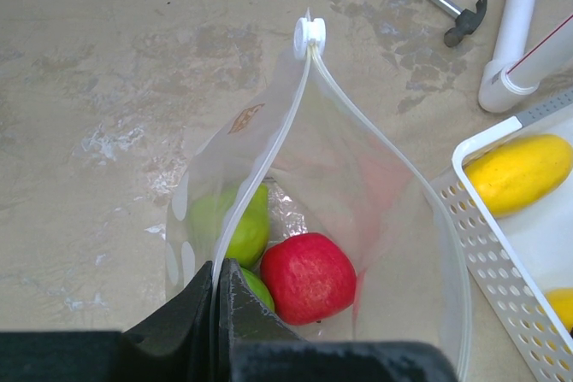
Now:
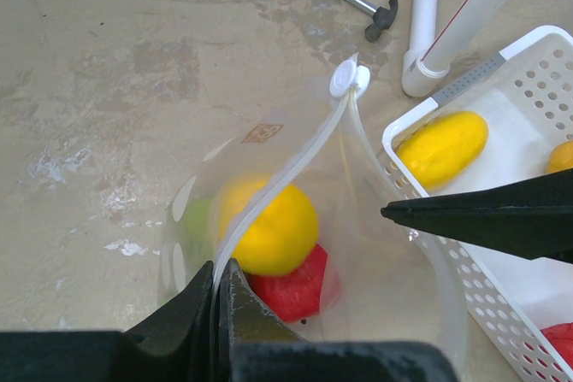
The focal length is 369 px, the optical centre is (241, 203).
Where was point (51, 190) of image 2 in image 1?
[101, 166]
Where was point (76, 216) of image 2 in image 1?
[122, 195]
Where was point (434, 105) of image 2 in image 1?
[518, 125]
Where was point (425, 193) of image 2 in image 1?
[492, 220]
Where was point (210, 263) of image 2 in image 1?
on the gripper
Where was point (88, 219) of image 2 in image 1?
[133, 199]
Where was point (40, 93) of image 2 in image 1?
[101, 68]
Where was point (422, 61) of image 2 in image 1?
[507, 74]
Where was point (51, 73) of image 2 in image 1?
[114, 49]
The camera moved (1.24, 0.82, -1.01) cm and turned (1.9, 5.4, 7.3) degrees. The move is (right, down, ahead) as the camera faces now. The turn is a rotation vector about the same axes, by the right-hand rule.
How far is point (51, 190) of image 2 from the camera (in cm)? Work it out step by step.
Match in image 1: (101, 166)
Lens distortion: small
With the camera's turn undone = (101, 166) rotated by (-1.9, -5.4, -7.3) degrees = (57, 198)
Parallax in y = 198 - 190 = 8 px, too small to triangulate
Depth by eye ~ 37.6 cm
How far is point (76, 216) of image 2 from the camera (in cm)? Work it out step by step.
Match in image 1: (122, 195)
Lens distortion: small
With the camera's turn undone = (122, 195) rotated by (-1.9, -5.4, -7.3) degrees = (83, 225)
Parallax in y = 225 - 216 = 9 px, too small to triangulate
Depth by eye ~ 36.9 cm
